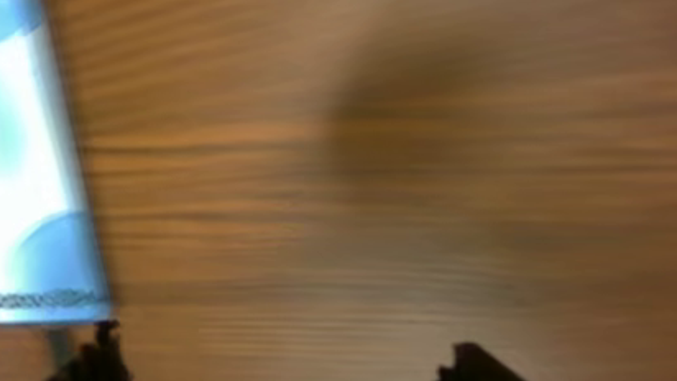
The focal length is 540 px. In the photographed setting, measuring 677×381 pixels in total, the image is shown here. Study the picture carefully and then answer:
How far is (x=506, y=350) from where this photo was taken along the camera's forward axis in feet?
0.761

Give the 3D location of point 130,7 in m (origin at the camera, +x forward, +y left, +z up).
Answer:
(0.215, 0.087, 0.077)

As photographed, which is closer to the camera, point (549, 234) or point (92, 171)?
point (549, 234)

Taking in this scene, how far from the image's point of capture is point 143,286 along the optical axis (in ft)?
0.822

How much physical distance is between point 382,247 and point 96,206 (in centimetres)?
13.4

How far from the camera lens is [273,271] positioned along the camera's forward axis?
0.238m

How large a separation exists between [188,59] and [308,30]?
5.3cm

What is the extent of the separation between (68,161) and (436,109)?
0.531 ft

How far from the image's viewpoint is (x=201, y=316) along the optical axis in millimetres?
250

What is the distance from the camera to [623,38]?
19.3 cm

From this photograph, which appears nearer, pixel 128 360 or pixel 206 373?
pixel 128 360

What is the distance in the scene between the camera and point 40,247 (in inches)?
9.62

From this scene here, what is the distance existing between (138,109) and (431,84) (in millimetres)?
125

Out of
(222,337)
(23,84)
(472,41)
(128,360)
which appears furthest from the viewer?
(222,337)

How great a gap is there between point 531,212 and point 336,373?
112 millimetres

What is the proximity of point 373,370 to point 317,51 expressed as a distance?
0.142 m

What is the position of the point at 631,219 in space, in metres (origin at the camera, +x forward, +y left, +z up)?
(0.210, -0.110, -0.011)

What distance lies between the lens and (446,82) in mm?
206

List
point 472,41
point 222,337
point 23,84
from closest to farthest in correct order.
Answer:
1. point 472,41
2. point 23,84
3. point 222,337

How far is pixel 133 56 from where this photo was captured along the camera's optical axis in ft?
0.723

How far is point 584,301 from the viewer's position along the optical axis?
8.71 inches

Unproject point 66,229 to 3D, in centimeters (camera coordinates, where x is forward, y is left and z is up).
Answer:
(23.9, 12.7, -1.8)
